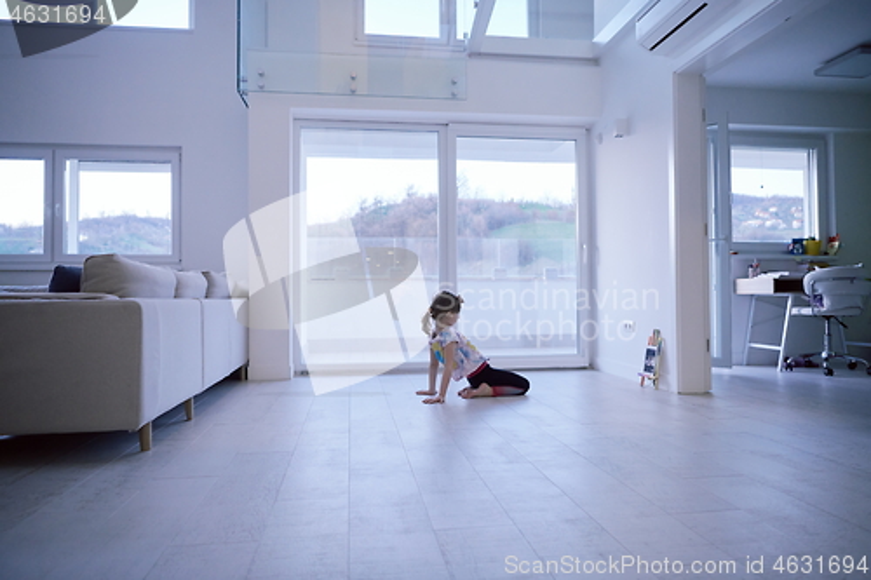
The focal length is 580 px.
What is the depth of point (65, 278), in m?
2.41
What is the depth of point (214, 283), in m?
3.59
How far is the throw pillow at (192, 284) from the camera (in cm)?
302.5
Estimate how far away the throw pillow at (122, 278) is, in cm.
231.1
